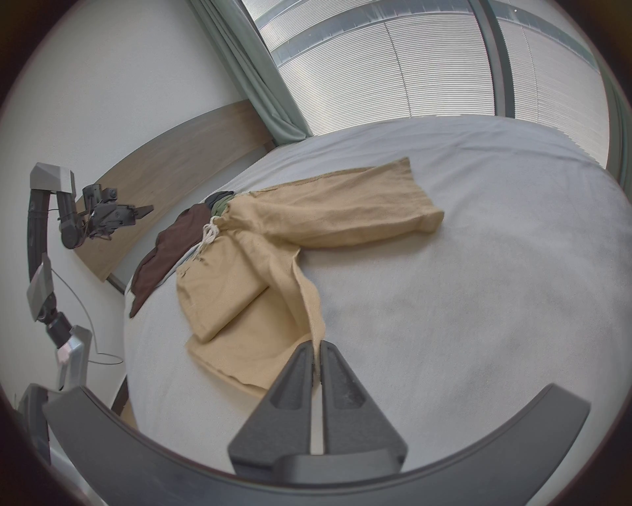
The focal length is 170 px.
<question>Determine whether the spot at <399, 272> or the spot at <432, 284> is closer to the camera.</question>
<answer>spot at <432, 284></answer>
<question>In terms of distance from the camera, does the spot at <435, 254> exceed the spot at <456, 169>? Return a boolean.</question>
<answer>False</answer>
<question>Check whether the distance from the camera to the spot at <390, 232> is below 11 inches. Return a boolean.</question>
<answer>True</answer>
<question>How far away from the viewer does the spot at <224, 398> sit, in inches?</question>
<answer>5</answer>
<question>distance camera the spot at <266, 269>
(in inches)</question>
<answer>7</answer>
